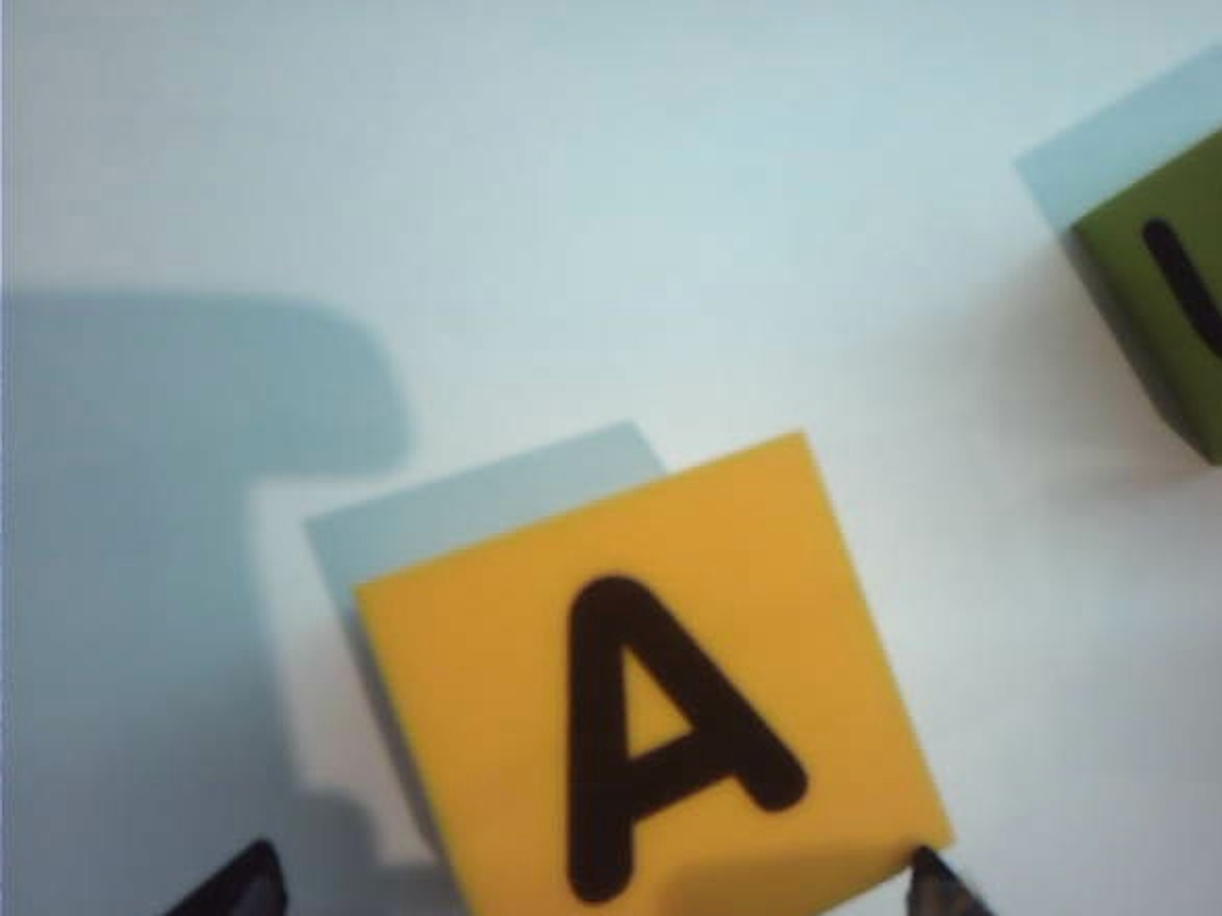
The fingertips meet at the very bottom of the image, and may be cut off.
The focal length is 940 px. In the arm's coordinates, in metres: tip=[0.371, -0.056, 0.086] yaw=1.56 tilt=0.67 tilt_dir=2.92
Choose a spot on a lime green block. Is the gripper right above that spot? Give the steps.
Lime green block: at (1214, 250)
Where the gripper would land: (591, 880)
Offset right in the image ≈ 0.089 m
Offset up in the image ≈ 0.082 m
Image right, in the arm's axes = (cos(yaw), sin(yaw)) = (cos(1.56), sin(1.56)) = (0.011, 1.000)
Image up, in the arm's axes = (-sin(yaw), cos(yaw)) = (-1.000, 0.011)
Move = offset right × image right + offset up × image up = 0.089 × (0.011, 1.000) + 0.082 × (-1.000, 0.011) = (-0.081, 0.090) m
New position = tip + move = (0.371, -0.056) + (-0.081, 0.090) = (0.290, 0.034) m
Length of the move = √((-0.081)² + 0.090²) = 0.121 m
Lined up (within 0.02 m)? 0.121 ≥ 0.02, so no
